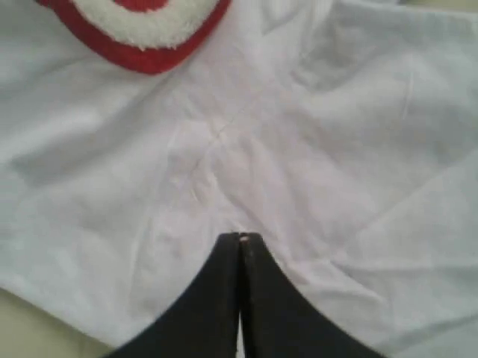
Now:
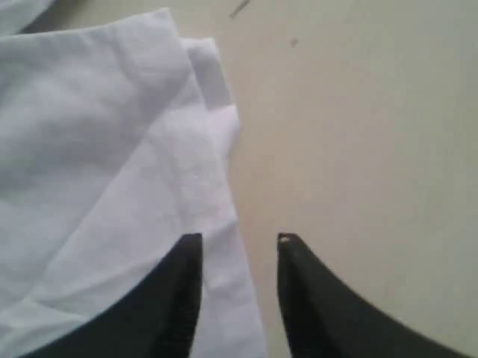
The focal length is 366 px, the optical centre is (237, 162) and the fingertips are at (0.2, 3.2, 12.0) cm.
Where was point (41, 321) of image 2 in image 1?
[336, 284]
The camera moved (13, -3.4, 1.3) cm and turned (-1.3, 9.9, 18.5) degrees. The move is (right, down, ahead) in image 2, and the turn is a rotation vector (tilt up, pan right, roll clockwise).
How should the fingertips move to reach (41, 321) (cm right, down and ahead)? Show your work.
Match in image 1: (336, 284)
Lens distortion: small
Corrected for the turn = (336, 284) rotated by (1.3, -9.9, -18.5) degrees = (302, 244)
Parallax in x = 302 - 41 = 261 px
Pixels from centre = 302 - 237 = 65 px
Depth = (focal length * move right - pixels from centre * move ahead) / parallax = (366 * 13 - 65 * 1.3) / 261 = (4758 - 84.5) / 261 = 4673.5 / 261 = 17.9 cm
Right of the camera = (x - centre x) * depth / focal length = (41 - 237) * 17.9 / 366 = -9.6 cm
Down from the camera = (y - centre y) * depth / focal length = (321 - 162) * 17.9 / 366 = 7.8 cm
From the fingertips = (right, down, depth) - fingertips = (-9.6, 7.8, 17.9) - (0.2, 3.2, 12.0) = (-9.8, 4.6, 5.9) cm
Between the fingers? no
